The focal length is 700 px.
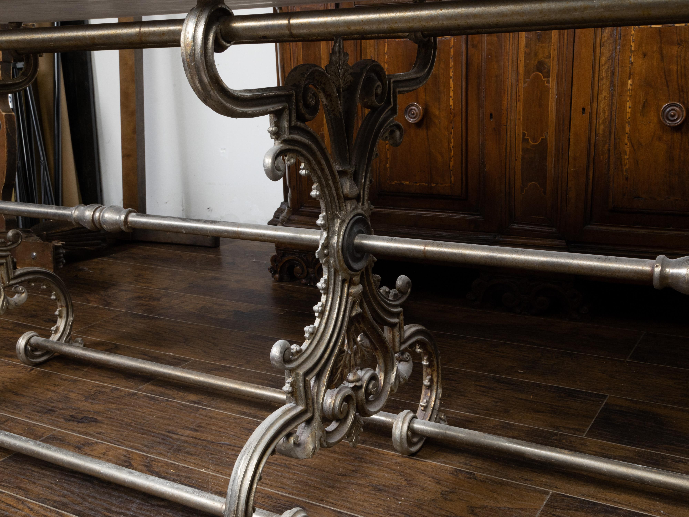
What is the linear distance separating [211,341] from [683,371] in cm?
119

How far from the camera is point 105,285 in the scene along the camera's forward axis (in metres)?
2.43

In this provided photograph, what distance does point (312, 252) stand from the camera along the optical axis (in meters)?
2.32

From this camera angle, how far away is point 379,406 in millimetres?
1141

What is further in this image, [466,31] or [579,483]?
[579,483]

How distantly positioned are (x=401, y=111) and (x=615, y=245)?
2.41 ft

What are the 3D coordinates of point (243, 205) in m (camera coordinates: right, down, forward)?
(-0.44, -0.23, 3.06)

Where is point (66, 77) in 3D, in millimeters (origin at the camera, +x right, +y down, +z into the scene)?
(-1239, -804, 3105)

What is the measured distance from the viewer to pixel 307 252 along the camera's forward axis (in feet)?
7.67

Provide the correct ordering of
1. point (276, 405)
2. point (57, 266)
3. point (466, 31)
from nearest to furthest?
point (466, 31), point (276, 405), point (57, 266)

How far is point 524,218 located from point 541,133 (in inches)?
9.8

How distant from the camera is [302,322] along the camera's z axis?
2.01m

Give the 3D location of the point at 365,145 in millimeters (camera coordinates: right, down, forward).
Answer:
(33, -176, 1081)

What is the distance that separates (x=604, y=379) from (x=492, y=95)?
0.85m

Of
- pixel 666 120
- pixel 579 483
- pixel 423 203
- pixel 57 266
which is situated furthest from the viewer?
pixel 57 266

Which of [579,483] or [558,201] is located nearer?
[579,483]

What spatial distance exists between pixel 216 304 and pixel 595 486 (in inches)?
52.9

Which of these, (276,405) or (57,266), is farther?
(57,266)

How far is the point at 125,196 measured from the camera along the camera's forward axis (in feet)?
9.75

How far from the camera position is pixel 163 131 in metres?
3.15

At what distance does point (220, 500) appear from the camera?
102 centimetres

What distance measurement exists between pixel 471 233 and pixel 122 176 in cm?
168

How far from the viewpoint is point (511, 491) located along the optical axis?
1.17 m
